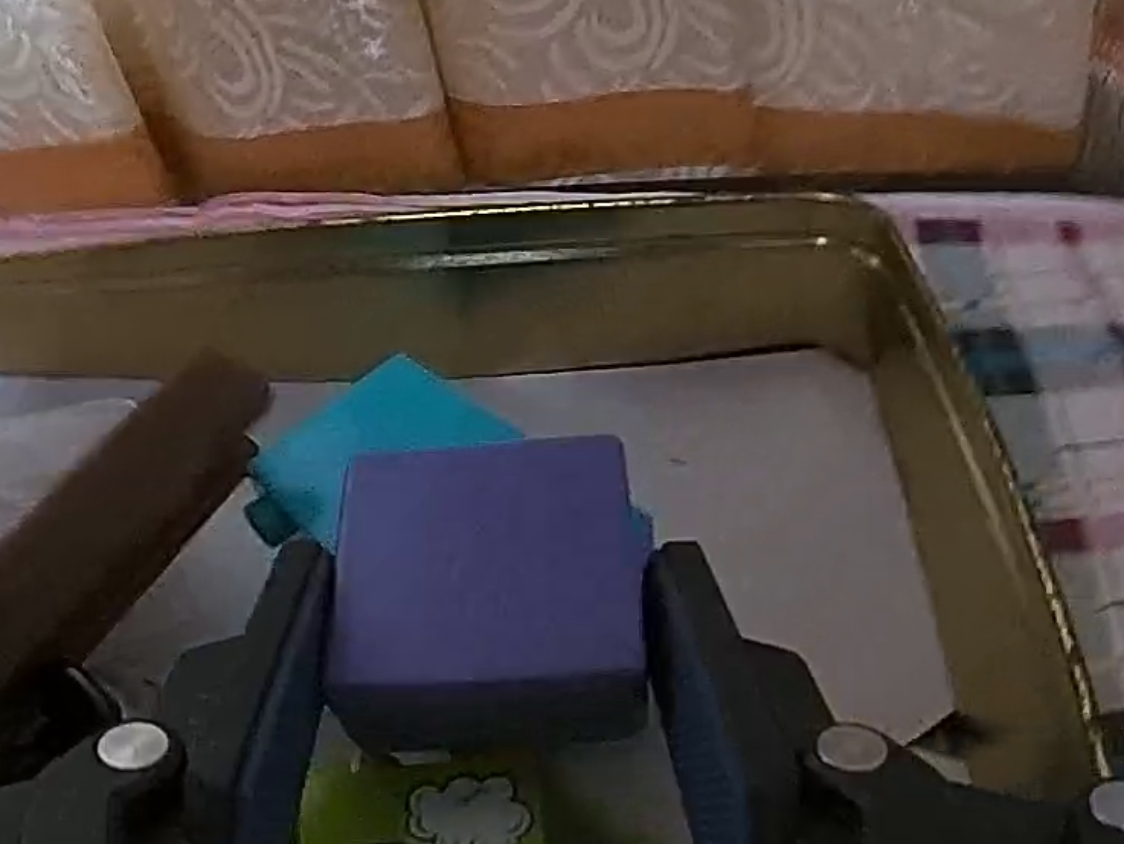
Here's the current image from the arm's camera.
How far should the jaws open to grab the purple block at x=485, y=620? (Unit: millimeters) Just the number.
37

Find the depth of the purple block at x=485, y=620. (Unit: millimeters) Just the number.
106

